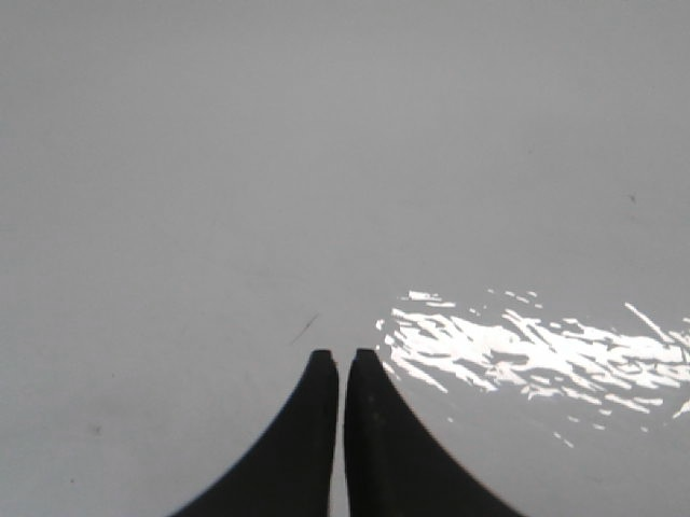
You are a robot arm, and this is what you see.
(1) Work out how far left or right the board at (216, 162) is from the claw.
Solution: 6.5 cm left
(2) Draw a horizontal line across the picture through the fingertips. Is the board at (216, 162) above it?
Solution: yes
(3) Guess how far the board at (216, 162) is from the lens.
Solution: ~27.9 cm
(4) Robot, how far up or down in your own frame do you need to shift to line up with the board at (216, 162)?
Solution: 1.1 cm up
